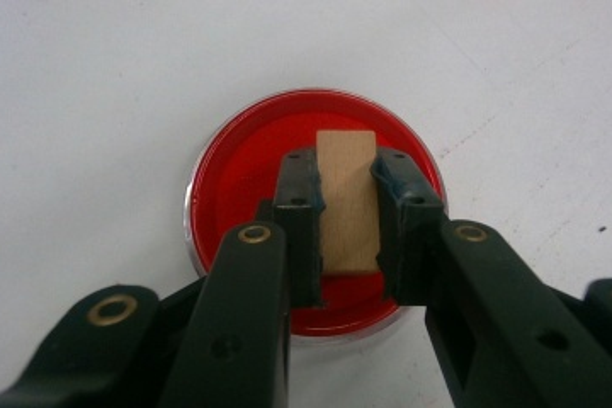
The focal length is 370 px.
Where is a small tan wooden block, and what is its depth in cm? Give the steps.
Pixel: (345, 147)
Edges: (345, 132), (351, 275)
Apparent span = √((351 − 345)² + (275 − 132)²) = 143 px
Actual span ≈ 3.9 cm
Depth = focal length × actual span / apparent span = 370 × 3.9 / 143 = 10.1 cm
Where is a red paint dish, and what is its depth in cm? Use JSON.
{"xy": [272, 128], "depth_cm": 11.8}
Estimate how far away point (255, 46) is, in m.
0.138
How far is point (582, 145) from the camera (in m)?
0.139
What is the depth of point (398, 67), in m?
0.141
